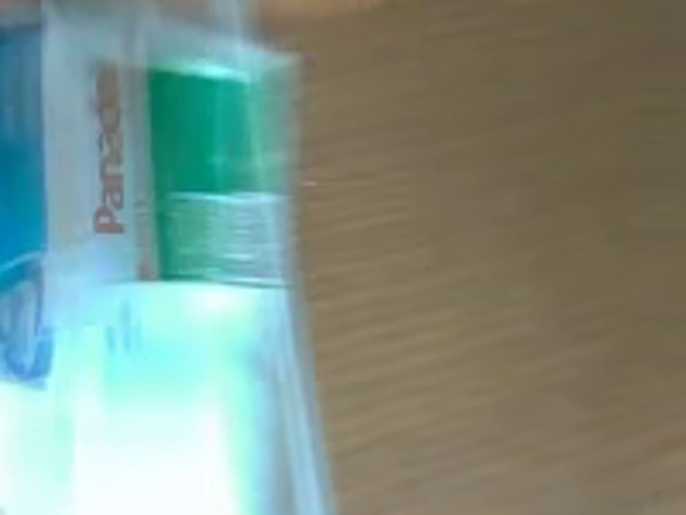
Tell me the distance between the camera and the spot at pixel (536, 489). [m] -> 0.344
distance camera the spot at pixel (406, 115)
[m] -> 0.331
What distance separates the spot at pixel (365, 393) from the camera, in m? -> 0.317
